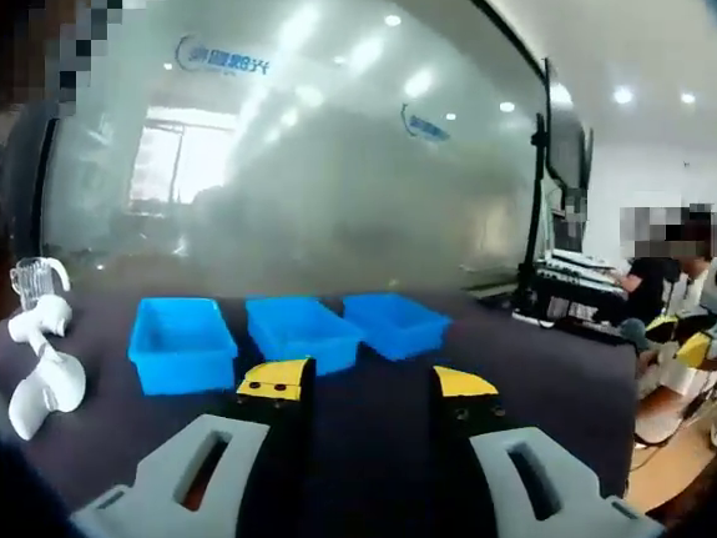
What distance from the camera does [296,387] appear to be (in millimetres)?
86

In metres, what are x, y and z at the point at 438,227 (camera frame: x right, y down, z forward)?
(0.272, -0.139, 0.869)

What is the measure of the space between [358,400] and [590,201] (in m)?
3.743

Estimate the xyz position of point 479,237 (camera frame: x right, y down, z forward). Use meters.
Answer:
(0.506, -0.125, 1.025)

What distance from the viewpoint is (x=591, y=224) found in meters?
2.359

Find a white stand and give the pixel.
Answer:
(41,378)

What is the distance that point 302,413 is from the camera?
0.245ft

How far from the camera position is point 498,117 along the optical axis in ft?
3.147

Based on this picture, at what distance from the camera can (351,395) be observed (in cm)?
28.1

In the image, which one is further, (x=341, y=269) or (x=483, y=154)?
(x=483, y=154)

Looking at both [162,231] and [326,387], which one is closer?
[326,387]

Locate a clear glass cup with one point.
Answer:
(26, 281)

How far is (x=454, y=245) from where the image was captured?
93.8 centimetres

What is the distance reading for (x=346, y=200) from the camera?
2.151 ft

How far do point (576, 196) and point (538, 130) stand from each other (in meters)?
0.310

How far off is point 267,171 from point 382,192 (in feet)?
1.055

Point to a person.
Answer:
(659, 291)

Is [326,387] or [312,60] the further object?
[312,60]

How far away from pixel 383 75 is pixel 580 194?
93.0cm

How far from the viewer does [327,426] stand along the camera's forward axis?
0.732ft
